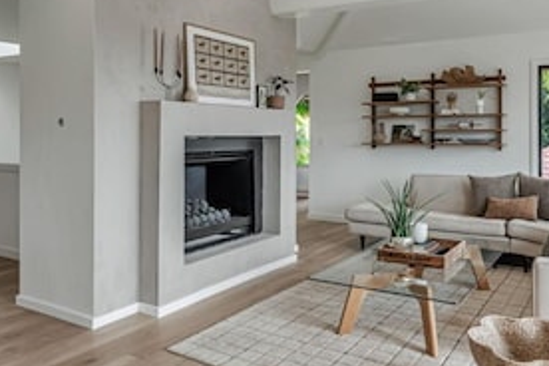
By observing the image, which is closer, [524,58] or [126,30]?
[126,30]

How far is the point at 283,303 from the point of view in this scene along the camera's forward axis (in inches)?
158

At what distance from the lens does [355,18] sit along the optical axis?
21.5ft

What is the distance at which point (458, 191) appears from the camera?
582 centimetres

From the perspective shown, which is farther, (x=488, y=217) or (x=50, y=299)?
(x=488, y=217)

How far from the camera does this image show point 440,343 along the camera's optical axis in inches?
129

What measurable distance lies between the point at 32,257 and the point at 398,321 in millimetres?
2568

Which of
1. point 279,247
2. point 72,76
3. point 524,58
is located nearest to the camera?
point 72,76

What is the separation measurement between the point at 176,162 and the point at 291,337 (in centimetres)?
142

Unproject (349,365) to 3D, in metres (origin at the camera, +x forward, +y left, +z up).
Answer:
(2.99, -0.40, -0.96)

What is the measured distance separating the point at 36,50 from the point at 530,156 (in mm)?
5164

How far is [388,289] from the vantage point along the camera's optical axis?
315 centimetres

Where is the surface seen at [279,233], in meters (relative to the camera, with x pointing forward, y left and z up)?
(5.10, -0.05, -0.46)

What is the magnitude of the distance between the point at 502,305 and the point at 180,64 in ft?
9.73

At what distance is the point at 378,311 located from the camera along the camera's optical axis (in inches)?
150

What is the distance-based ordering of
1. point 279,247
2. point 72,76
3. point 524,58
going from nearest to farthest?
point 72,76 < point 279,247 < point 524,58

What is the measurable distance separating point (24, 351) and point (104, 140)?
1.32m

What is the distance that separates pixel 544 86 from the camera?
238 inches

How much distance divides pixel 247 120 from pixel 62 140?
4.90 feet

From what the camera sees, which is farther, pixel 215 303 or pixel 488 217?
pixel 488 217

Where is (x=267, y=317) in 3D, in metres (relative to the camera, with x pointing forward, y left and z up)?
(3.73, 0.05, -0.89)

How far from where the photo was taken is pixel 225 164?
197 inches

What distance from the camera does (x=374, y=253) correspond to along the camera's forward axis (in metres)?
3.94
